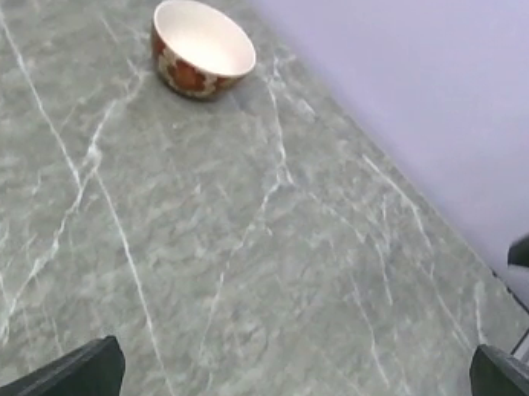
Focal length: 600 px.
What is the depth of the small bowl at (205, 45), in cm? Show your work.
Real size ≈ 11.9 cm
Opposite edges: (162, 3), (228, 87)
Size in pixels = √((228 - 162)² + (87 - 3)²) = 107 px
Depth = focal length × real size / size in pixels = 600 × 11.9 / 107 = 66.7 cm
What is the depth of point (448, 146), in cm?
80.1
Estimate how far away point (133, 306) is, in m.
0.50
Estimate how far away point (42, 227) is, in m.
0.50
